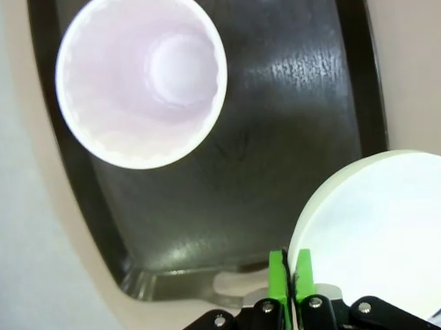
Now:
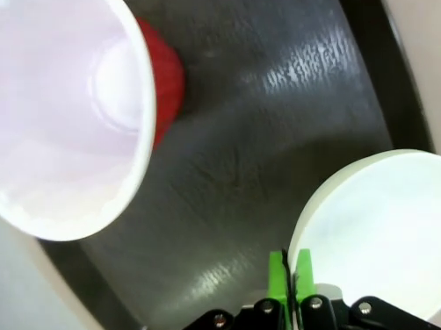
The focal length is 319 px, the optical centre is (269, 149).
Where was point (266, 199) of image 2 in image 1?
[261, 175]
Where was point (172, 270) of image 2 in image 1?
[175, 220]
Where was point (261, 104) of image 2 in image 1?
[271, 103]
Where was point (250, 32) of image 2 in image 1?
[274, 49]
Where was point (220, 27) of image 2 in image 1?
[252, 41]
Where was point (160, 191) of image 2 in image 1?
hidden
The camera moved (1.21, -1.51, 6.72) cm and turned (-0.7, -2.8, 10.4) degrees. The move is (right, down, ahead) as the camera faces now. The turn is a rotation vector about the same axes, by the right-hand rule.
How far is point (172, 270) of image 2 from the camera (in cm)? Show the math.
In image 1: (175, 220)
Lens distortion: too large to triangulate
Depth by eye: about 22.2 cm
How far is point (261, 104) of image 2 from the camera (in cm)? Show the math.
In image 1: (271, 103)
Lens distortion: small
Corrected for the turn = (271, 103) rotated by (0.7, 2.8, -10.4) degrees = (278, 98)
Parallax in x = 278 - 261 = 17 px
Pixels from centre = 278 - 269 = 9 px
Depth = (focal length * move right - pixels from centre * move ahead) / parallax = (319 * 1.21 - 9 * 6.72) / 17 = (385.99 - 60.48) / 17 = 325.51 / 17 = 19.1 cm
